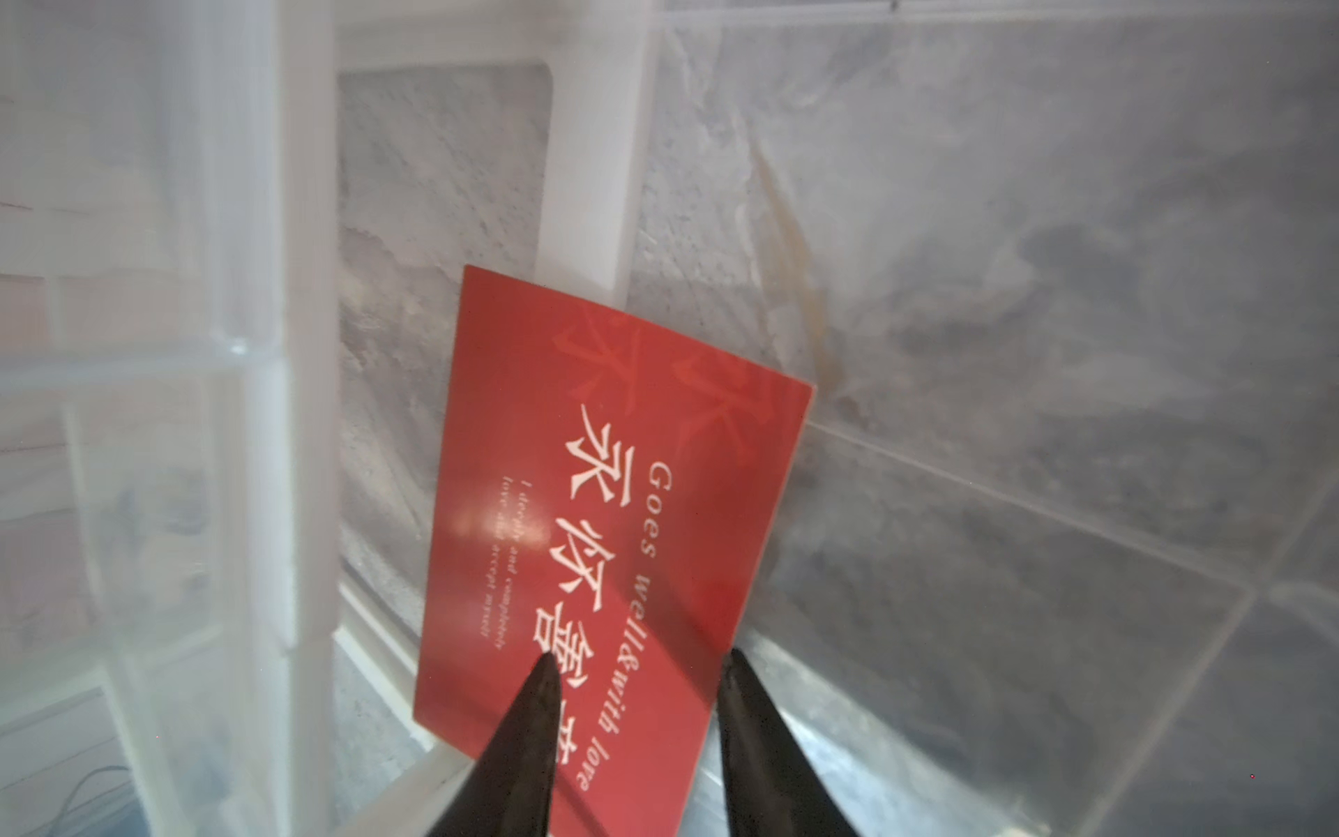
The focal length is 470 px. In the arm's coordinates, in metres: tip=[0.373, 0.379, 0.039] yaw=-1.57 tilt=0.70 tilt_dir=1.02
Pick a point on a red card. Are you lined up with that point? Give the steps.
Red card: pixel (621, 440)
Spot straight below the gripper: (684, 643)
Error right in the picture ≈ -0.015 m
Error up in the picture ≈ 0.043 m
Picture right, in the arm's axes = (cos(yaw), sin(yaw)) = (cos(-1.57), sin(-1.57)) = (0.001, -1.000)
Picture up, in the arm's axes = (-sin(yaw), cos(yaw)) = (1.000, 0.001)
Move = error right × picture right + error up × picture up = -0.015 × (0.001, -1.000) + 0.043 × (1.000, 0.001) = (0.043, 0.015) m
Target = tip + move = (0.373, 0.379) + (0.043, 0.015) = (0.416, 0.394) m
Length of the move = √(0.043² + 0.015²) = 0.046 m
Lined up (within 0.02 m)? 0.046 ≥ 0.02, so no
